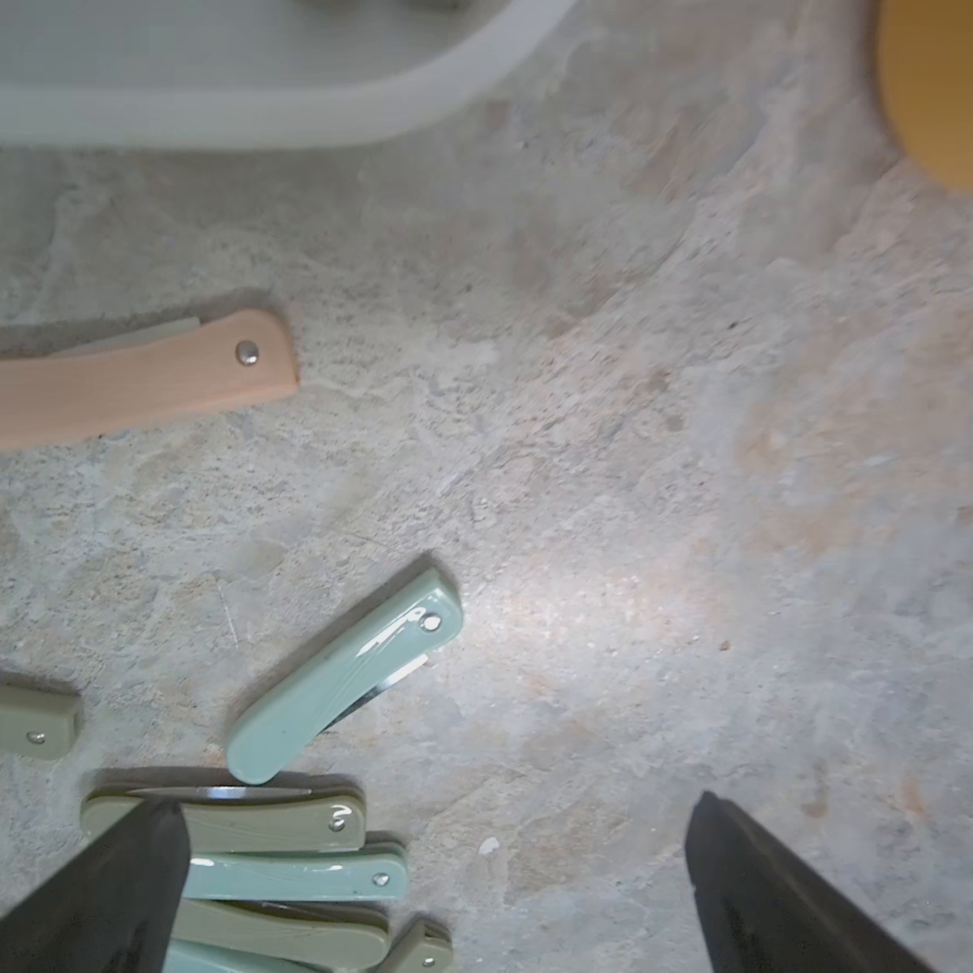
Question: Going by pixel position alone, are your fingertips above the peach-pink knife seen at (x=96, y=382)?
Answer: No.

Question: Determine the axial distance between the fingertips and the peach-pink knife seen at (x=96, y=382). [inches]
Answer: Roughly 2.9 inches.

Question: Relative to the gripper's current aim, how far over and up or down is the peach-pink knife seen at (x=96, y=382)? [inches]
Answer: 3.4 inches to the left and 2.1 inches up.

